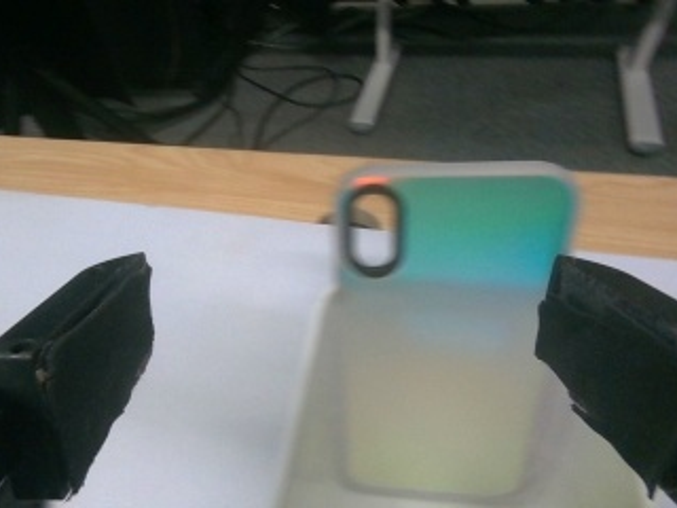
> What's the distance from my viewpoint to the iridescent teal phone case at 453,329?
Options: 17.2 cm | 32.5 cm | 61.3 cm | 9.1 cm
17.2 cm
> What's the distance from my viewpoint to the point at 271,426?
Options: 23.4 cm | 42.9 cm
23.4 cm
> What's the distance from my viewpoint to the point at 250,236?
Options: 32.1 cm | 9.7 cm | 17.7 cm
32.1 cm
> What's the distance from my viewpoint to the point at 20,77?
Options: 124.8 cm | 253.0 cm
124.8 cm
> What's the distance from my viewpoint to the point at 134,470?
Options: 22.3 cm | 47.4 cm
22.3 cm
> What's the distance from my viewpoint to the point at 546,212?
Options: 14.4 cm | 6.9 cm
14.4 cm
